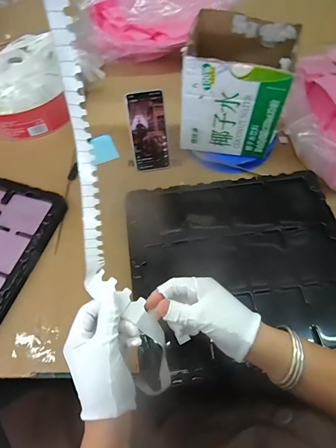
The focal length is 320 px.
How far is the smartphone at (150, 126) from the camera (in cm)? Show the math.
Opposite edges: (143, 91), (154, 170)
Real size across the view ≈ 16.8 cm
Size in pixels = √((154 - 143)² + (170 - 91)²) = 80 px
Distance from the camera = focal length · real size / size in pixels = 320 · 16.8 / 80 = 67.2 cm
